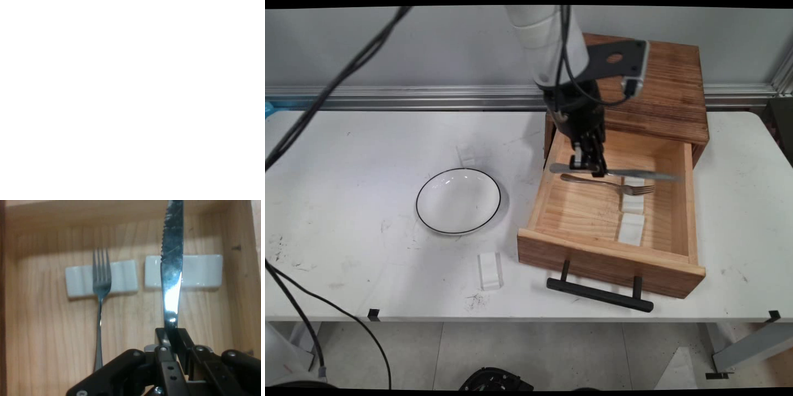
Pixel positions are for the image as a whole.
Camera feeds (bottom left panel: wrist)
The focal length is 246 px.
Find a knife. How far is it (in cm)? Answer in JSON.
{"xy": [172, 269], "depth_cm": 17.5}
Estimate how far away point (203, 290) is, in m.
0.36
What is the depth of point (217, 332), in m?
0.35
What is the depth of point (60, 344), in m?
0.38
